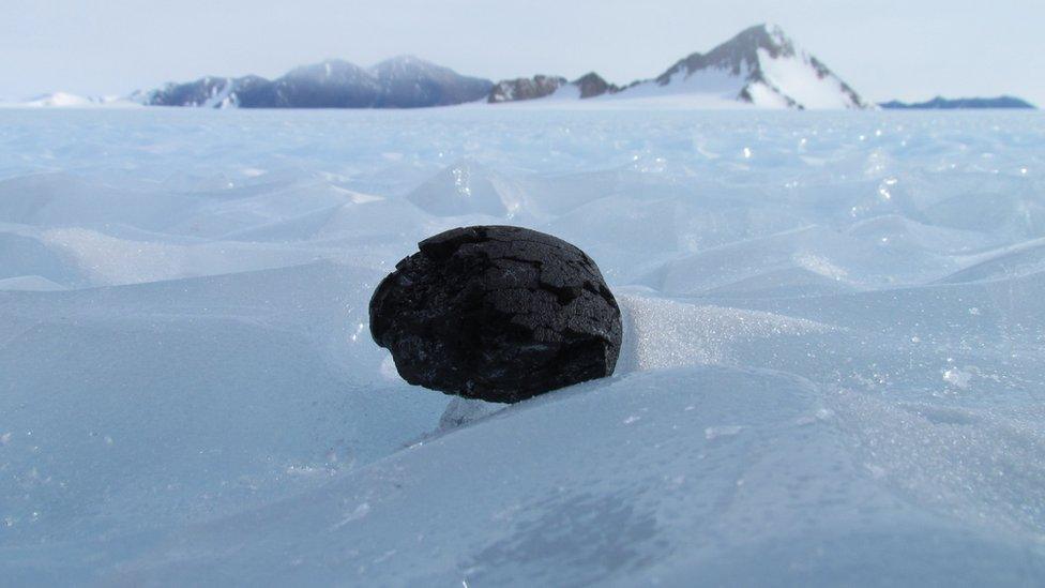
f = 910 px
Prompt: How long is the black rock at its longest point?
Response: 0.095 m.

